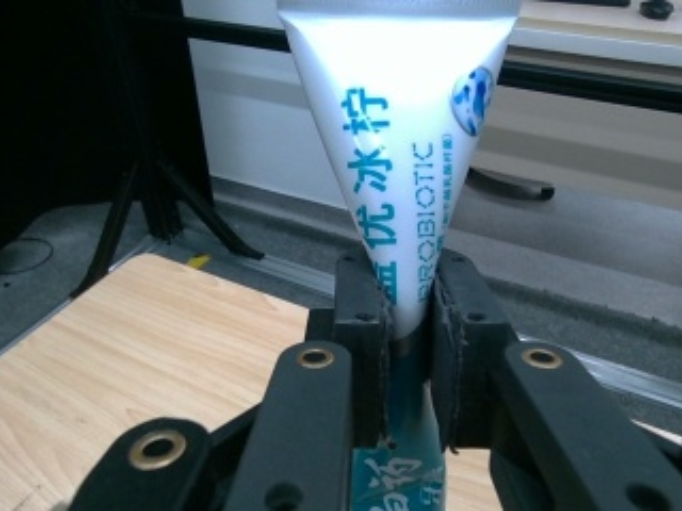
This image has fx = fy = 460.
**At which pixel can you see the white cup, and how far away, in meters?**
There isn't a white cup in this view.

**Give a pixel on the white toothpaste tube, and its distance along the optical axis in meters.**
(399, 137), 0.08 meters

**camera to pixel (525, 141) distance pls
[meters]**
Pixel (525, 141) lies at roughly 1.23 meters from the camera.

